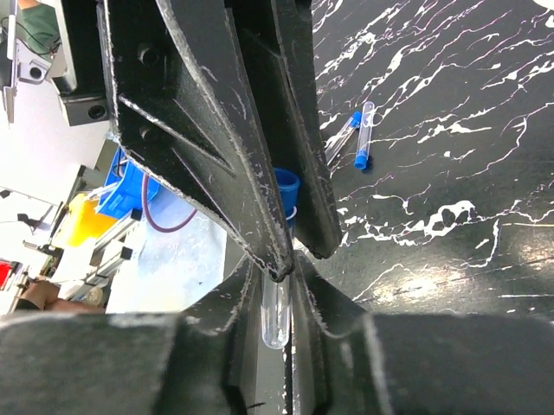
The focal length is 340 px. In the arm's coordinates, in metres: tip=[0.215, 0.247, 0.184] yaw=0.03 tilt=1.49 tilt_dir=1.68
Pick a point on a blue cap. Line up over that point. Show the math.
Blue cap: pixel (357, 117)
Spot straight below the gripper: (276, 255)
Offset right in the image ≈ -0.025 m, ignoring height (the point only appears right of the landing spot because of the viewpoint)
Offset up in the image ≈ 0.246 m
Image right, in the arm's axes = (cos(yaw), sin(yaw)) = (cos(0.03), sin(0.03)) = (1.000, 0.030)
Image up, in the arm's axes = (-sin(yaw), cos(yaw)) = (-0.030, 1.000)
Move = offset right × image right + offset up × image up = -0.025 × (1.000, 0.030) + 0.246 × (-0.030, 1.000) = (-0.032, 0.245) m
New position = tip + move = (0.215, 0.247) + (-0.032, 0.245) = (0.183, 0.492) m
Length of the move = √((-0.032)² + 0.245²) = 0.247 m
Lined up before moving (within 0.02 m)? 0.247 ≥ 0.02, so no
